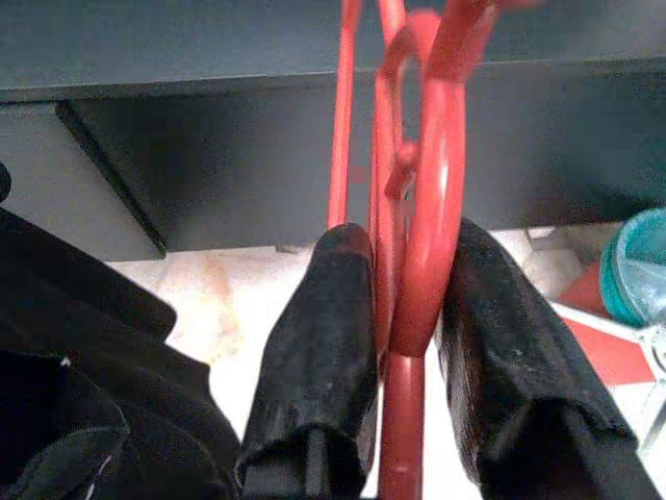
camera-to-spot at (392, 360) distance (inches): 3.1
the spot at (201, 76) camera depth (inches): 15.9
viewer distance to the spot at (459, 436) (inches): 2.6
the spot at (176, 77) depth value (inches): 15.9
